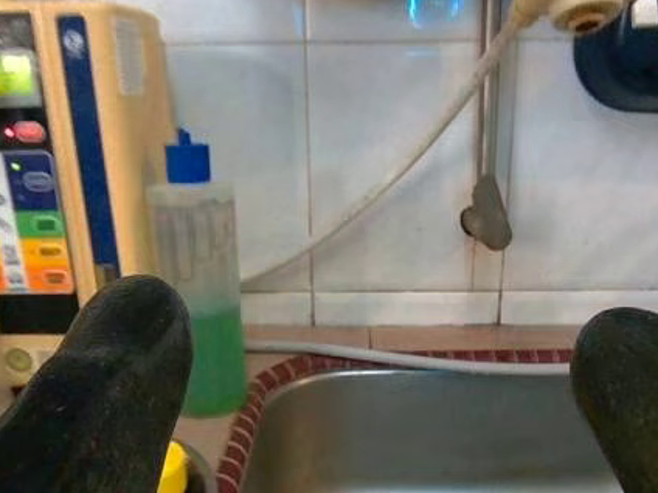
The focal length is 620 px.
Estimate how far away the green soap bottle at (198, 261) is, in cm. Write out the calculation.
Physical size ≈ 20.8 cm
Endpoints: (180, 130), (221, 413)
Size in pixels = √((221 − 180)² + (413 − 130)²) = 286 px
Distance from the camera = focal length × physical size / size in pixels = 620 × 20.8 / 286 = 45.1 cm
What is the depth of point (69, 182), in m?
0.418
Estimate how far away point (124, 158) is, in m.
0.420
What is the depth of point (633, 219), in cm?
61.4
